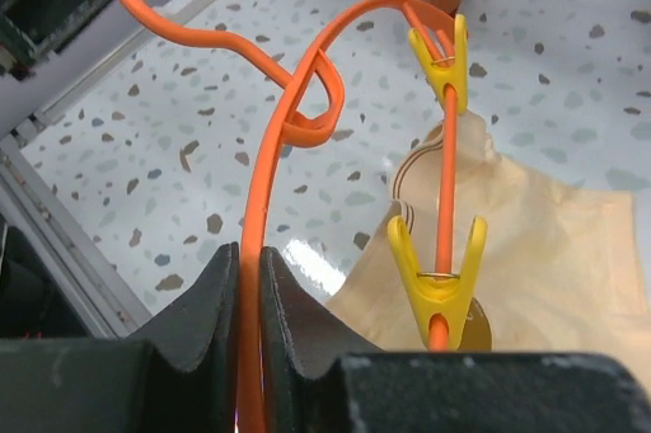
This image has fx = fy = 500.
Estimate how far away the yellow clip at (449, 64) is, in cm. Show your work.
Real span ~ 2.6 cm
Edge pixels: (421, 64), (467, 64)
Span in the image = 467 - 421 = 46 px
Depth = focal length * real span / span in the image = 500 * 2.6 / 46 = 28.3 cm
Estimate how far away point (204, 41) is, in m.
0.195
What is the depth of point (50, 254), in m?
0.498
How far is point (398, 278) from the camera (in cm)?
38.0
